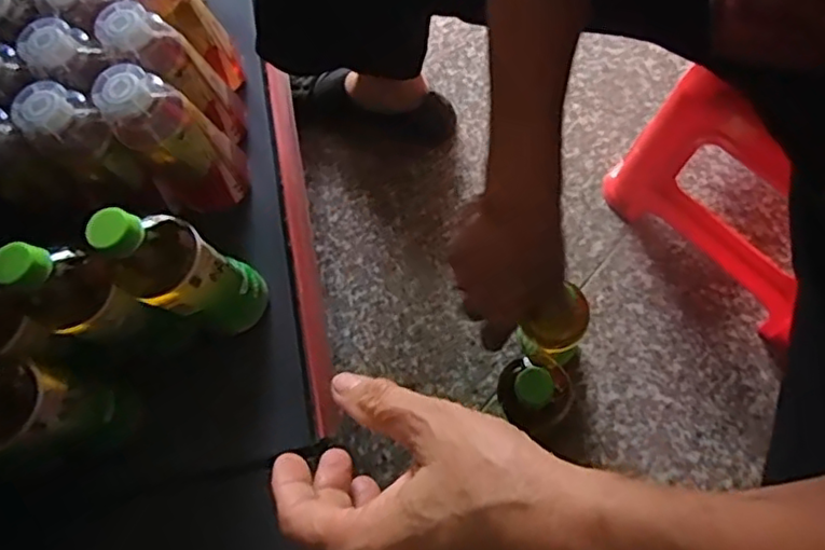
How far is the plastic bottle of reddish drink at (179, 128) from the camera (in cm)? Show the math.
Opposite edges: (104, 70), (237, 203)
Real span ≈ 17.9 cm
Span in pixels = √((237 - 104)² + (203 - 70)²) = 188 px
Focal length ≈ 650 px
Distance from the camera = focal length × real span / span in pixels = 650 × 17.9 / 188 = 61.9 cm
